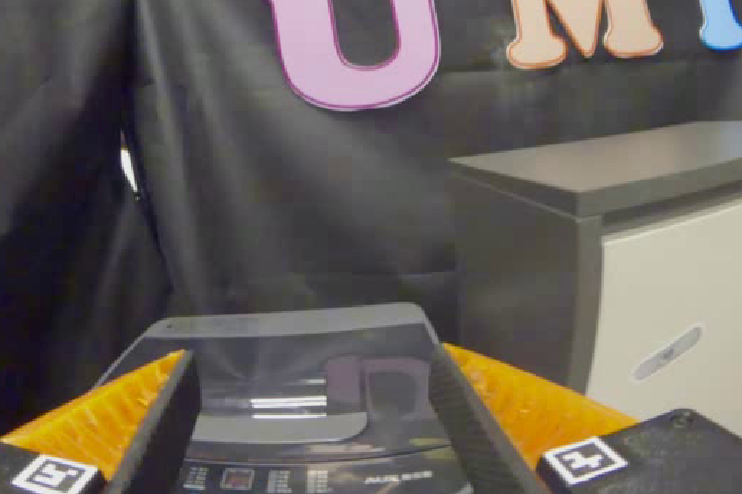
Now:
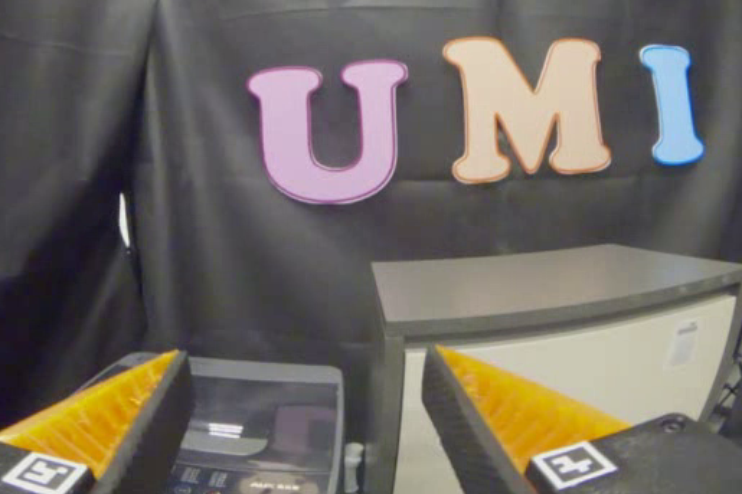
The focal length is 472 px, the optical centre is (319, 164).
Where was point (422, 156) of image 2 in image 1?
[467, 45]
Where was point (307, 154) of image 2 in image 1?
[335, 54]
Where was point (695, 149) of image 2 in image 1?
[738, 34]
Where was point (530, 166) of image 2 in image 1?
[586, 49]
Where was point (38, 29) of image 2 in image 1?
out of view
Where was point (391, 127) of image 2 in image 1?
[429, 14]
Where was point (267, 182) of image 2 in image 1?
[290, 92]
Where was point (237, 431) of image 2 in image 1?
[307, 405]
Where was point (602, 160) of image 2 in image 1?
[655, 43]
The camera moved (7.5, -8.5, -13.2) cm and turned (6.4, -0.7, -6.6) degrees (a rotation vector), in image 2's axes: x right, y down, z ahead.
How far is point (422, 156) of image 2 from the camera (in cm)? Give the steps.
Same point in image 1: (467, 45)
Lens distortion: too large to triangulate
Estimated depth ~ 83.0 cm
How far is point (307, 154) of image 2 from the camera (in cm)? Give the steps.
Same point in image 1: (335, 54)
Lens distortion: too large to triangulate
Estimated depth ~ 87.2 cm
